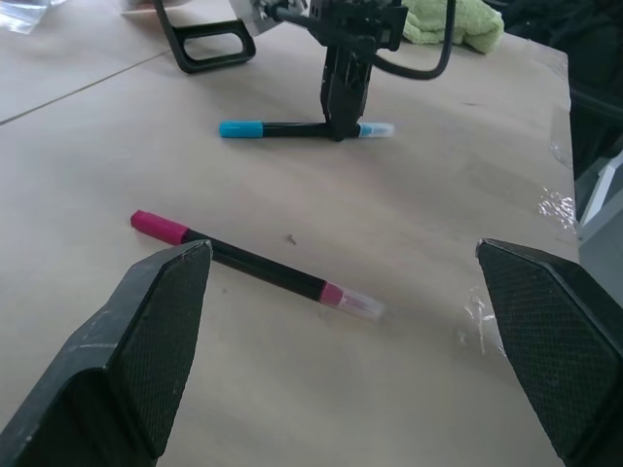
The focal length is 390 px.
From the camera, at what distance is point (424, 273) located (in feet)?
0.722

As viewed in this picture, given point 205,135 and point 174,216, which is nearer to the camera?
point 174,216

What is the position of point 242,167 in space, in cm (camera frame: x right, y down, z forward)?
(-4.8, -4.7, 26.3)

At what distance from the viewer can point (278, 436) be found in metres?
0.144

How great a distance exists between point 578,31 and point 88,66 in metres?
0.967

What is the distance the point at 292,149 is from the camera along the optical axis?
0.290 meters

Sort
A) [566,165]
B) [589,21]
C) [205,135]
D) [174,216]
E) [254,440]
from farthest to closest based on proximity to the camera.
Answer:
[589,21]
[566,165]
[205,135]
[174,216]
[254,440]

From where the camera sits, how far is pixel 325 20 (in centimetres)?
24.8

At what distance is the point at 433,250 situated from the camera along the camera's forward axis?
23.6 centimetres

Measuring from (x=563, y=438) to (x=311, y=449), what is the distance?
9.9 centimetres

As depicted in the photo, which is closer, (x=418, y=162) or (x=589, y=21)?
(x=418, y=162)

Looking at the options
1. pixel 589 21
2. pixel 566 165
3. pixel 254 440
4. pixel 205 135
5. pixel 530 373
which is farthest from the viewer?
pixel 589 21

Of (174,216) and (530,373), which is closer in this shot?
(530,373)

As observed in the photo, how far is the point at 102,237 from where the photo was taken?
201mm

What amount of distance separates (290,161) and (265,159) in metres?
0.018

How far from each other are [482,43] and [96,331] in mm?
614

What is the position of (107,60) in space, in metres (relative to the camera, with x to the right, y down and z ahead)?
(-0.184, -0.156, 0.335)

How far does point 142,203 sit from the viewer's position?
223mm

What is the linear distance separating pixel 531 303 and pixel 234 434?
0.381 feet

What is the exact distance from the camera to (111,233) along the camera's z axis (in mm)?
204

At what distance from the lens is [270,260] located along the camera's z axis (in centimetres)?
20.1

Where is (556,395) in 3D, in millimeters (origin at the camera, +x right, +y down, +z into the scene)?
(45, 29, 69)

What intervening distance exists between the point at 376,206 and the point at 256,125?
4.42 inches
